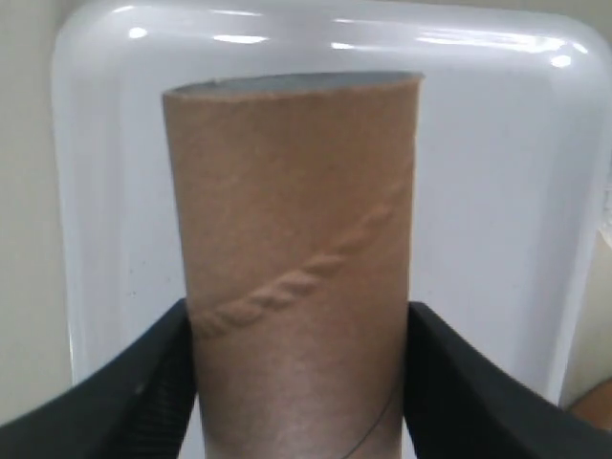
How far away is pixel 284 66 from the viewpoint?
0.548 ft

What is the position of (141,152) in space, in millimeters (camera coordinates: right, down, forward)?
(-59, -21, 171)

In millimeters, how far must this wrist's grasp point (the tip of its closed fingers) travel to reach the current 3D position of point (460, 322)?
102

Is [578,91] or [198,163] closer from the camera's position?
[198,163]

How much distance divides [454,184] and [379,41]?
6.1 centimetres

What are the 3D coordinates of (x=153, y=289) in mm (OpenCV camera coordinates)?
(-59, 31, 184)

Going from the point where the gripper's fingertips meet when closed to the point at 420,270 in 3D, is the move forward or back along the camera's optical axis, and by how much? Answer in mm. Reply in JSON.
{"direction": "forward", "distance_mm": 70}

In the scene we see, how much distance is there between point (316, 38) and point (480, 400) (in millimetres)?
130

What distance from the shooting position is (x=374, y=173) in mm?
83

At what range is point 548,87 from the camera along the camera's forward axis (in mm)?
175

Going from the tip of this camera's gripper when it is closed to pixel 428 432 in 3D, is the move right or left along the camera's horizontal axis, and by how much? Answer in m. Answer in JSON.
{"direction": "right", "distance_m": 0.025}

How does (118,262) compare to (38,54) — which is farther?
(118,262)

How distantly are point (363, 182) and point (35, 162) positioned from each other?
137 millimetres

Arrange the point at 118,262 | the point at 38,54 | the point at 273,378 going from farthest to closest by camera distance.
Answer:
the point at 118,262 > the point at 38,54 > the point at 273,378

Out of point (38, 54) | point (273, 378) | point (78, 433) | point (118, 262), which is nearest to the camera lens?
point (78, 433)

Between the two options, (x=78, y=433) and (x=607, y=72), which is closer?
(x=78, y=433)

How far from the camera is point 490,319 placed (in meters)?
0.197

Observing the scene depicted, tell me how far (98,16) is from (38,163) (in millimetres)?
56

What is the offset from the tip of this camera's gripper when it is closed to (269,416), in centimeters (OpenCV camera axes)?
(-0.6, 0.8, -2.9)

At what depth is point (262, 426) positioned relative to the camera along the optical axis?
92 millimetres

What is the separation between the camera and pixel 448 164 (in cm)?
18.0

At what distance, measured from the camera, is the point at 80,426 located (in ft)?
0.214

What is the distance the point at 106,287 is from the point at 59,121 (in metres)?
0.063

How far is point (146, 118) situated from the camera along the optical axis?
16.8cm

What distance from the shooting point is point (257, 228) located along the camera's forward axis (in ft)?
0.263

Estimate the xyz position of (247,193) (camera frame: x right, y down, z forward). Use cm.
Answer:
(-1.0, -0.3, 7.8)

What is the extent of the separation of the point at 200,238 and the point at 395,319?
0.144 ft
